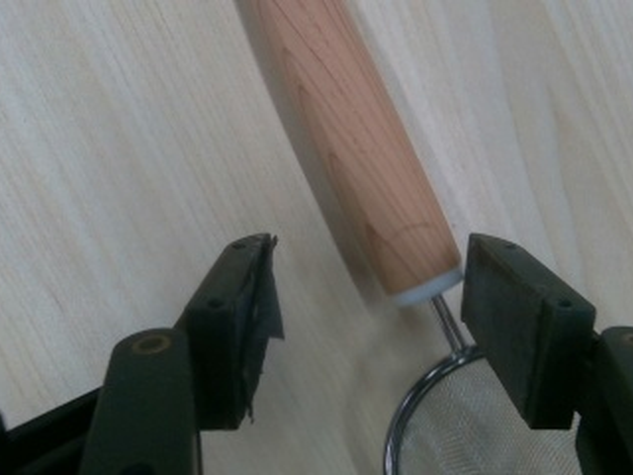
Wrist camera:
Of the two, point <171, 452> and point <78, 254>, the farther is point <78, 254>.
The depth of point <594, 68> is 132 millimeters.
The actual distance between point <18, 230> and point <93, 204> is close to 24 millimeters.
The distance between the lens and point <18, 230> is 130 millimeters.
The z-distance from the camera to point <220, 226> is 132 millimeters.
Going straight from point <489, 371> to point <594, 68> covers 102 millimeters.
